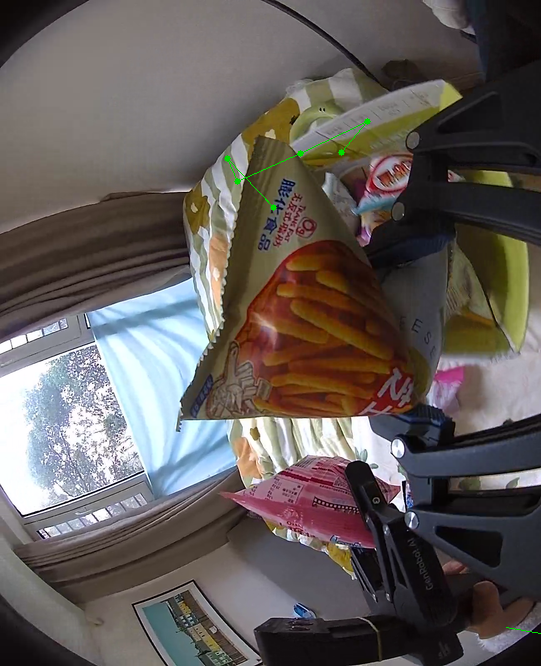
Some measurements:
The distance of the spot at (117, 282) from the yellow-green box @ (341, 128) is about 48 inches.
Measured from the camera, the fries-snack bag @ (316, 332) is 3 inches away.
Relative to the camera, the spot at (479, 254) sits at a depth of 9 inches.
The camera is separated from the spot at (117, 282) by 41 inches.
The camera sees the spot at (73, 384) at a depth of 41 inches.
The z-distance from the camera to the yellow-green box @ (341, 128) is 8 inches.
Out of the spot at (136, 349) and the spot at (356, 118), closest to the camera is the spot at (356, 118).
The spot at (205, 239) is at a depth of 40 inches.
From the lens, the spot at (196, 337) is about 58 inches away.
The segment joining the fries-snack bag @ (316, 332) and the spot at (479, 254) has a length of 11 inches.
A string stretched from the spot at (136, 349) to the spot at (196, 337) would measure 15 inches.
